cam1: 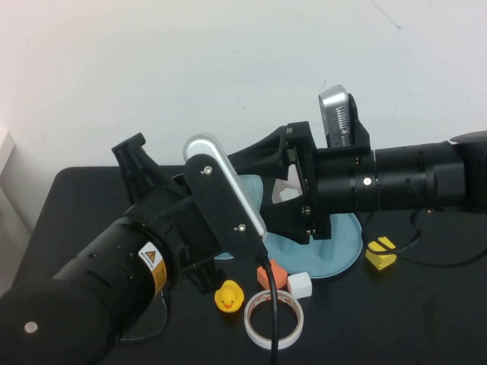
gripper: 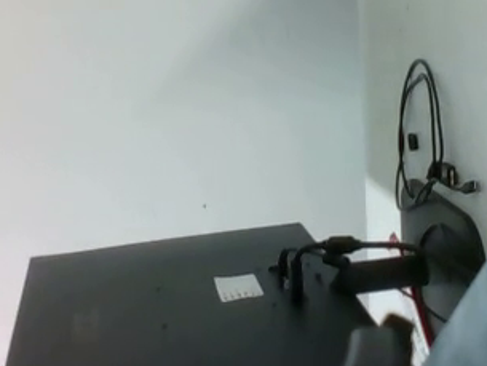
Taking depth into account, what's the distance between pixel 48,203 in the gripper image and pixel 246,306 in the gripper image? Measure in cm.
55.8
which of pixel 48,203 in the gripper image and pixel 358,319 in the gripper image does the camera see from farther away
pixel 48,203 in the gripper image
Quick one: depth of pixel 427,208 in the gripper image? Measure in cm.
97.6
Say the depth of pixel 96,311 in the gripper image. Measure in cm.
95.7
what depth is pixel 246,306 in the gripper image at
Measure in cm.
91.5
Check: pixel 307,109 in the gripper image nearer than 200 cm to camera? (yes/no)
Yes.
